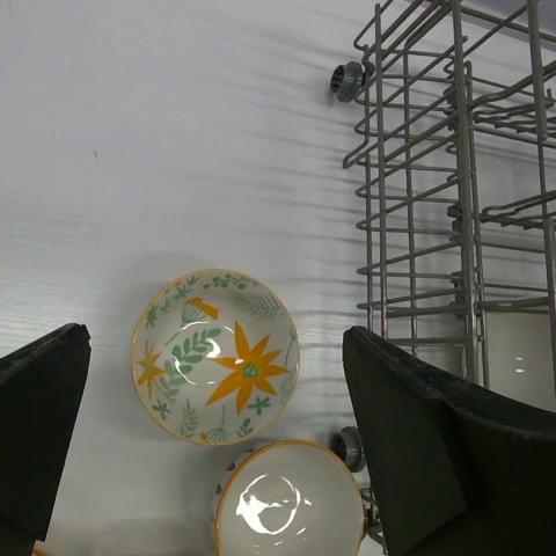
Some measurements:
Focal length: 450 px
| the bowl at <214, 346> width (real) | 12cm |
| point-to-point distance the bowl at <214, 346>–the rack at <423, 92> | 34cm |
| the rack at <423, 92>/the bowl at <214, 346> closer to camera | the bowl |
